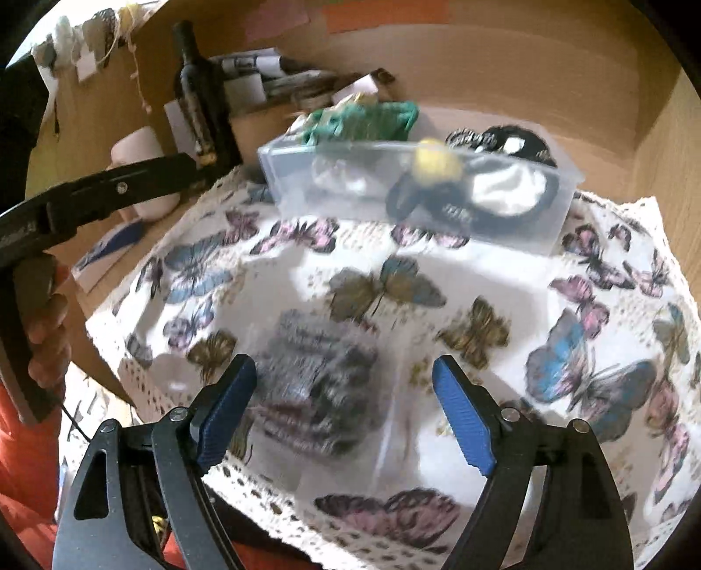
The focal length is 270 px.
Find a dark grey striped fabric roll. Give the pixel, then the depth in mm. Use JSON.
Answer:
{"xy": [315, 386], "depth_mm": 107}

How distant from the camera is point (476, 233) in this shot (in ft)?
0.619

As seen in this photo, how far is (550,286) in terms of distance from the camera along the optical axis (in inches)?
5.82

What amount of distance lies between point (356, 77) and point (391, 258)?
0.316 meters

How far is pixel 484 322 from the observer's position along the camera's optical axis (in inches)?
5.60

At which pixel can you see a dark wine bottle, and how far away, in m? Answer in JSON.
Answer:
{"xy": [197, 92], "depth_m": 0.250}

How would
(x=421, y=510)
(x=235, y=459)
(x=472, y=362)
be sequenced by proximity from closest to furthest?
1. (x=421, y=510)
2. (x=235, y=459)
3. (x=472, y=362)

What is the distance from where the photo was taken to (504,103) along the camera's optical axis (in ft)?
0.928

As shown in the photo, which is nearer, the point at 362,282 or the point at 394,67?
the point at 362,282

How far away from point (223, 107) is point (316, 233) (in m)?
0.259

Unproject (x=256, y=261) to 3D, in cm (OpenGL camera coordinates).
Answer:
(-7.4, 2.5, -22.0)

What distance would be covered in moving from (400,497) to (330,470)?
0.033 m

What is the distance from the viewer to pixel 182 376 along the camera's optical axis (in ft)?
0.482

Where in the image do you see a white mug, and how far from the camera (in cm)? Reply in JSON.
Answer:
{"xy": [137, 148], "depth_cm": 26.7}

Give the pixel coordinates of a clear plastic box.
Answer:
(303, 184)

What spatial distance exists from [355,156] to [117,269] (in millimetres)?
345

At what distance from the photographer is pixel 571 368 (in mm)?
107

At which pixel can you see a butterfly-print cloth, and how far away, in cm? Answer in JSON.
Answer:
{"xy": [548, 272], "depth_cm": 15.6}

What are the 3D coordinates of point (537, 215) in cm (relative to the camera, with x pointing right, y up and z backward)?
(13.7, 5.3, -15.0)

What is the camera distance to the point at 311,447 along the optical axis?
100 millimetres

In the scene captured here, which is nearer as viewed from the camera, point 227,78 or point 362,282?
point 362,282

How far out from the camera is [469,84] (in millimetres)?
288
